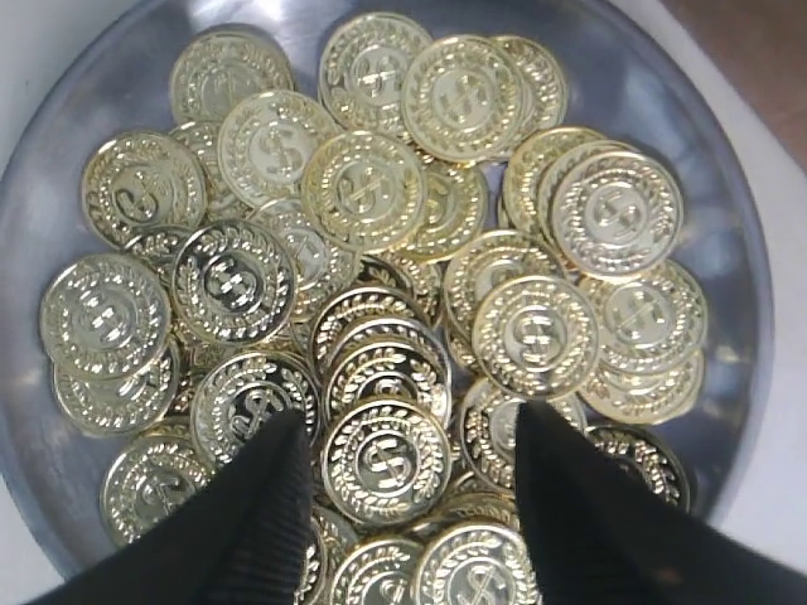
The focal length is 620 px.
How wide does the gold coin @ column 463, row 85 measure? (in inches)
My estimate is 1.3 in.
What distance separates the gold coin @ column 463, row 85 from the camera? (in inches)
The camera is 6.6 in from the gold coin @ column 463, row 85.
